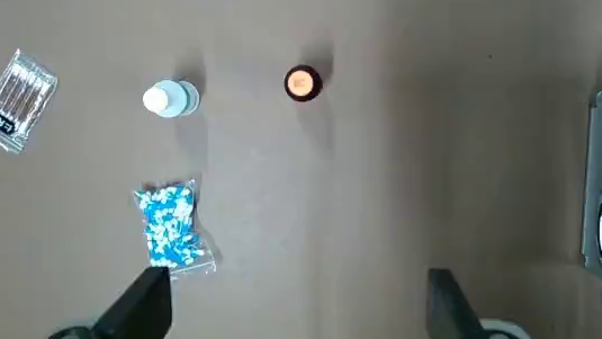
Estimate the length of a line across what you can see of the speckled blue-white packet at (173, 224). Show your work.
Actual size ≈ 12.6 cm
Edge pixels: (164, 187), (185, 271)
Size in pixels = sqrt((185 - 164)^2 + (271 - 187)^2) = 87 px
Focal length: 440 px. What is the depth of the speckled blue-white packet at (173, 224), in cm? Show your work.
Depth = focal length * actual size / size in pixels = 440 * 12.6 / 87 = 63.7 cm
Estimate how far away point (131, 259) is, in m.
0.631
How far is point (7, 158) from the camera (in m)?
0.622
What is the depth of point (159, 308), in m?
0.133
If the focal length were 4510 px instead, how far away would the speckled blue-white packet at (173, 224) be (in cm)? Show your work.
Depth = focal length * actual size / size in pixels = 4510 * 12.6 / 87 = 653.2 cm
